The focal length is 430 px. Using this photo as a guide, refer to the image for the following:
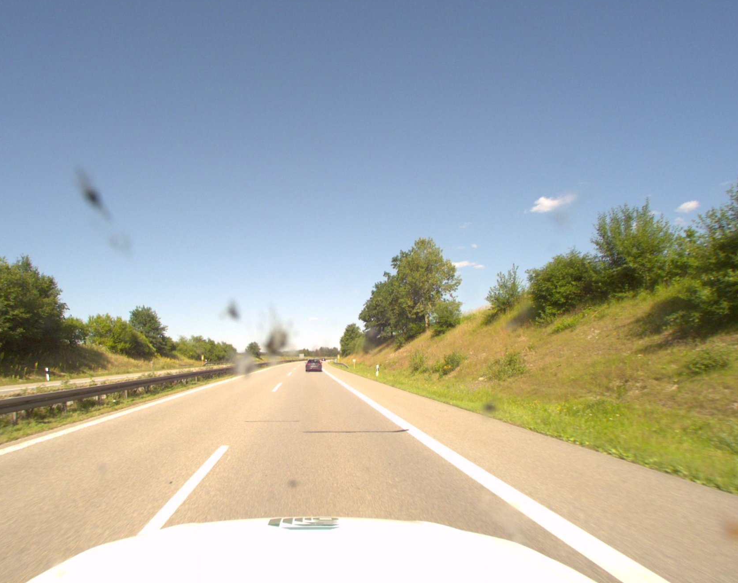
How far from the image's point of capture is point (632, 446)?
702 centimetres

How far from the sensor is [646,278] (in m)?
21.0

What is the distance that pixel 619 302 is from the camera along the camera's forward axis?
70.2 feet

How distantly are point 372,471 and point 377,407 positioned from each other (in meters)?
7.36

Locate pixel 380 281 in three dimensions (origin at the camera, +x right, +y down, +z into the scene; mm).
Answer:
(1380, -1534, 79994)

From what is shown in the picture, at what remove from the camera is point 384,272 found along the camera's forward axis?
62785mm

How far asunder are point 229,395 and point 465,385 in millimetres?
11193

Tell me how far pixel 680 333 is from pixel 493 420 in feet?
27.0

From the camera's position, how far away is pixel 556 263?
2499cm

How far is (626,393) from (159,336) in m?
72.3

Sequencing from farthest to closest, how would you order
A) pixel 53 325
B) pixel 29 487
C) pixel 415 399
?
pixel 53 325, pixel 415 399, pixel 29 487

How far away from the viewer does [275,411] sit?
444 inches

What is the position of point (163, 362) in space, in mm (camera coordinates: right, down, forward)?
(-32908, 11002, 63372)

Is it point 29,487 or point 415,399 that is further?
point 415,399

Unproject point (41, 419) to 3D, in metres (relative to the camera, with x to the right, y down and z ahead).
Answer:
(-7.74, 2.92, 8.73)

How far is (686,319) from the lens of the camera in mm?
15661

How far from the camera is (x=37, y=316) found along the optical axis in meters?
35.1

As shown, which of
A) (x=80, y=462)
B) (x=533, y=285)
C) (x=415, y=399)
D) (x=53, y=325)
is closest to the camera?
(x=80, y=462)

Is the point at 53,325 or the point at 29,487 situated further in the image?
the point at 53,325

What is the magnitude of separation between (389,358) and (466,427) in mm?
43578

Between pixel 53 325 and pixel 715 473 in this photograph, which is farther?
pixel 53 325

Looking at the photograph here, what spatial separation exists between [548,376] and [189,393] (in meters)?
14.1

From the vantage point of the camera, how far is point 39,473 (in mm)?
4691
